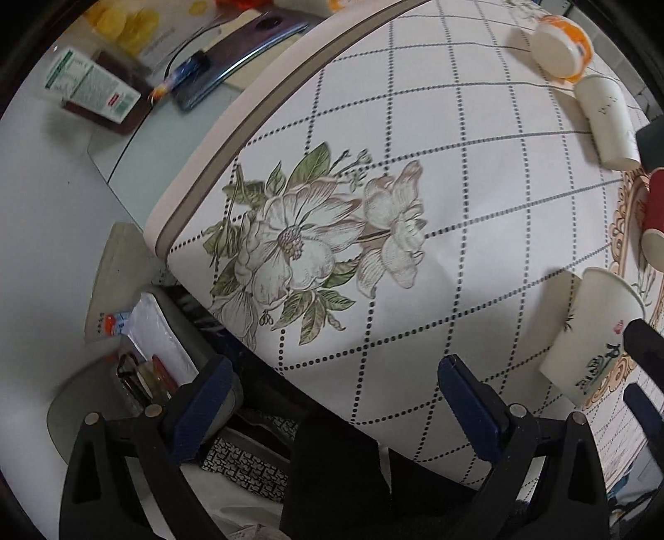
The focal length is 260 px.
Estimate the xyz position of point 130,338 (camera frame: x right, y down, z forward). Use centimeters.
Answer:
(-56.6, 15.6, 52.8)

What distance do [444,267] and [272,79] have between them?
0.22 meters

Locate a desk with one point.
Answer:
[52, 187]

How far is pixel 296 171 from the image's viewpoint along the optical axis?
172 millimetres

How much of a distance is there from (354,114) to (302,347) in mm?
179

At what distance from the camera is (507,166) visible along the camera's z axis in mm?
150

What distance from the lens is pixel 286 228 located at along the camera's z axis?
0.17 meters

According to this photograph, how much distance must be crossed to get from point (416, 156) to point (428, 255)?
0.236ft

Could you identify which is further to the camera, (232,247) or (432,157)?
(232,247)

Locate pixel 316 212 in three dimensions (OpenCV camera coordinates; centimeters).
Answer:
(-1.2, -4.8, 17.1)

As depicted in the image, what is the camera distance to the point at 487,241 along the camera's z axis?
0.16 m

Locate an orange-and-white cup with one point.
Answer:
(560, 46)

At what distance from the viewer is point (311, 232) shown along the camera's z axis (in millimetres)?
173

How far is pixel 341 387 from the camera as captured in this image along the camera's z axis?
0.568 feet

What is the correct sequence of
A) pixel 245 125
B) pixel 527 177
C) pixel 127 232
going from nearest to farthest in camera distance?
pixel 527 177, pixel 245 125, pixel 127 232

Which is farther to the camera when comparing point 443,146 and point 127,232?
point 127,232

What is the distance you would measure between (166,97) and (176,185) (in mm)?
140

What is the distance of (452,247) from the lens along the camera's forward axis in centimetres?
16.0

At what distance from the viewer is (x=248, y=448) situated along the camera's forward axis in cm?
54.8
